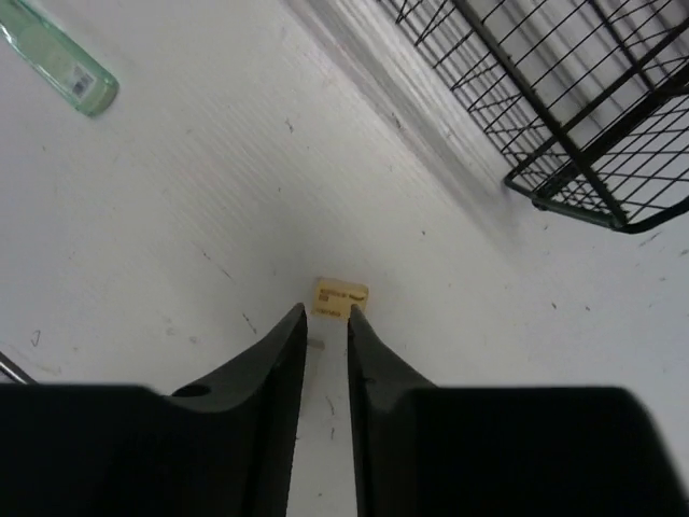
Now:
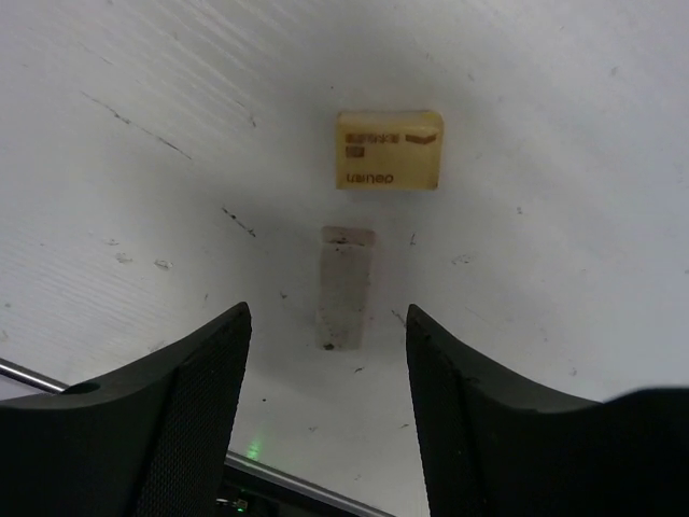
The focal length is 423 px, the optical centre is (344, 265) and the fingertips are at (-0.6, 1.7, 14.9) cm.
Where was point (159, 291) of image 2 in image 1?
[183, 356]
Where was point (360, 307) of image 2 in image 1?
[308, 388]
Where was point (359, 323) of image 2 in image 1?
[306, 399]
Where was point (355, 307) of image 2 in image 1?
[306, 386]
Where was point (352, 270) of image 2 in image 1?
[309, 362]
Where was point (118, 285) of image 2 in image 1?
[158, 348]
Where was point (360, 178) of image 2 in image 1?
[323, 311]
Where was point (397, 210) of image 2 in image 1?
[339, 333]
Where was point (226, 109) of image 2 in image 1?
[262, 264]
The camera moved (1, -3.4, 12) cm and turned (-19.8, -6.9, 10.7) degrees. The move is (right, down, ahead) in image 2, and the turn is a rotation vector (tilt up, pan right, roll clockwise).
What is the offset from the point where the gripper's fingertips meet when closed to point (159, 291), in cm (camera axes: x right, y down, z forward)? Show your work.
Match in image 1: (183, 356)
Lens distortion: small
Without the rotation = (183, 356) rotated by (19.8, 6.9, -10.7) degrees = (247, 230)
Parallax in x = 247 − 159 = 88 px
Pixels from centre = 247 − 344 = -97 px
Depth = (focal length × move right − pixels from centre × move ahead) ÷ parallax = (423 × 1 − (-97) × 12) ÷ 88 = (423 − (-1164)) ÷ 88 = 1587 ÷ 88 = 18.0 cm
Right of the camera = (x − centre x) × depth ÷ focal length = (159 − 344) × 18.0 ÷ 423 = -7.9 cm
Down from the camera = (y − centre y) × depth ÷ focal length = (291 − 265) × 18.0 ÷ 423 = 1.1 cm
Offset = (right, down, depth) − fingertips = (-7.9, 1.1, 18.0) − (-0.6, 1.7, 14.9) = (-7.3, -0.6, 3.1) cm
Is that point where the fingertips would close? no
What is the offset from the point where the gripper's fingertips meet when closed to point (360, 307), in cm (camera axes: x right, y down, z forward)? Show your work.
Match in image 1: (308, 388)
Lens distortion: small
Without the rotation = (308, 388) rotated by (19.8, 6.9, -10.7) degrees = (369, 239)
Parallax in y = 239 − 307 = -68 px
Pixels from centre = 239 − 265 = -26 px
Depth = (focal length × move down − pixels from centre × move ahead) ÷ parallax = (423 × (-3.4) − (-26) × 12) ÷ (-68) = (-1438.2 − (-312)) ÷ (-68) = -1126.2 ÷ (-68) = 16.6 cm
Right of the camera = (x − centre x) × depth ÷ focal length = (360 − 344) × 16.6 ÷ 423 = 0.6 cm
Down from the camera = (y − centre y) × depth ÷ focal length = (307 − 265) × 16.6 ÷ 423 = 1.6 cm
Offset = (right, down, depth) − fingertips = (0.6, 1.6, 16.6) − (-0.6, 1.7, 14.9) = (1.2, -0.1, 1.7) cm
Is that point where the fingertips would close? maybe
